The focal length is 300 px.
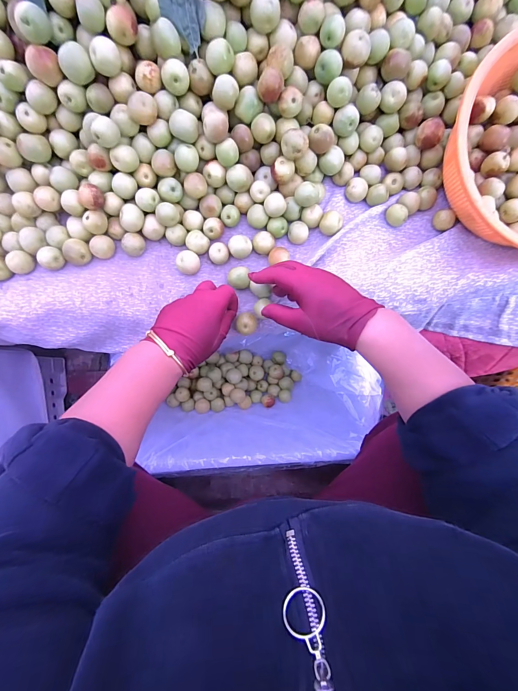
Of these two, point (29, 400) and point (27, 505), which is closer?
point (27, 505)

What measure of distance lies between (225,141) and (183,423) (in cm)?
47.6

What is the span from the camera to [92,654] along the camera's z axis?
0.509 ft

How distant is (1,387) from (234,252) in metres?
0.486

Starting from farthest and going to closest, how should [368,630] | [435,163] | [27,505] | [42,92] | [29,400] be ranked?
[29,400], [435,163], [42,92], [27,505], [368,630]

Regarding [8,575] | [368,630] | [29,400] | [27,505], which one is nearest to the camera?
[368,630]

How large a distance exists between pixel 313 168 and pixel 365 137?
80 mm

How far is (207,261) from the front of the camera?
1.406 feet

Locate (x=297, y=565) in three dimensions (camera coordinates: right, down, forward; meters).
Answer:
(0.026, 0.148, 0.205)

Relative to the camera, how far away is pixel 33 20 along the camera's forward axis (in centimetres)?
30.7

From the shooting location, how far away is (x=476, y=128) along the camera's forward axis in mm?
405

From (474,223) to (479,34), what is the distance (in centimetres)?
26.4

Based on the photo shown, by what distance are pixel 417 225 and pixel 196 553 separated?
0.484 meters

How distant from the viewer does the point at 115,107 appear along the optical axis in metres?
0.360

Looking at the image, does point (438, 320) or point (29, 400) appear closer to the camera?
point (438, 320)

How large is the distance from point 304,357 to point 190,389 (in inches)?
9.99

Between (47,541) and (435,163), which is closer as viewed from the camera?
(47,541)

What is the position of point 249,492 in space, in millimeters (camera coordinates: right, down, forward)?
(-22, 353, 731)

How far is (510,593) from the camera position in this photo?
0.491ft

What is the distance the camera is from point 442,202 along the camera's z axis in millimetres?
447

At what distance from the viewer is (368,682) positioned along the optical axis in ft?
0.487

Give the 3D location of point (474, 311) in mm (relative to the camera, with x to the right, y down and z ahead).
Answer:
(314, -50, 444)

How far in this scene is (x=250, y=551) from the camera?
0.212 m
